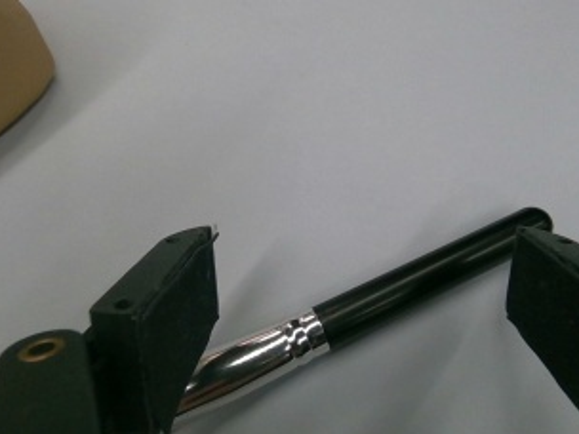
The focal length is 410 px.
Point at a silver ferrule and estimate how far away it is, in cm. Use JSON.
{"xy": [256, 358], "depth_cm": 10.3}
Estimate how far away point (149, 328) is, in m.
0.064
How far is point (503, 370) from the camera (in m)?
0.111
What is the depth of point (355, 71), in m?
0.158
